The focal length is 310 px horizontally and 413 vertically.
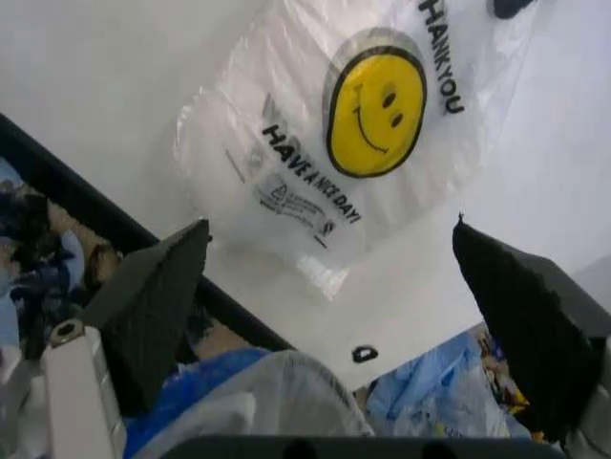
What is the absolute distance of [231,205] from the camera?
0.314 meters

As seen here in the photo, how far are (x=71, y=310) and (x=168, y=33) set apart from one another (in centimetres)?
26.8

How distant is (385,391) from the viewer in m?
0.972

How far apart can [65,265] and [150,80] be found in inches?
7.98

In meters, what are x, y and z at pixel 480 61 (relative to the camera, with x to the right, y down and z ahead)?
(0.193, -0.144, 0.338)

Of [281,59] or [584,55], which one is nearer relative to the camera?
[281,59]

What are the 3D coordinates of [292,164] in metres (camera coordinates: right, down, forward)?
(-0.012, -0.053, 0.306)

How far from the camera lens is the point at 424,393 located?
37.44 inches

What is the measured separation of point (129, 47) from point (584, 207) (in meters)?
0.687

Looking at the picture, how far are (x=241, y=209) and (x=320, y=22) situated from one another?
15.3 cm

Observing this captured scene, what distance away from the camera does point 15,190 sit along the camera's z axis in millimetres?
367

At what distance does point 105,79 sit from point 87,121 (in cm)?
5.2

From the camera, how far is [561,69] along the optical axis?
0.376m

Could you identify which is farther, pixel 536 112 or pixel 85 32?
pixel 536 112

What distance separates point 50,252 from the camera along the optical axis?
0.369m

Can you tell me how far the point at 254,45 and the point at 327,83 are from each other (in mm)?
76

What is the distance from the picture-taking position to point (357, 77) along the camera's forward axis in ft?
0.933

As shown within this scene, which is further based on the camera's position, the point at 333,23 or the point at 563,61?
the point at 563,61

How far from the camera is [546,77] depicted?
38.0 centimetres

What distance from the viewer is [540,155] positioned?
1.458ft

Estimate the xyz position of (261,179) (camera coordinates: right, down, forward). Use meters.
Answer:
(-0.044, -0.042, 0.306)
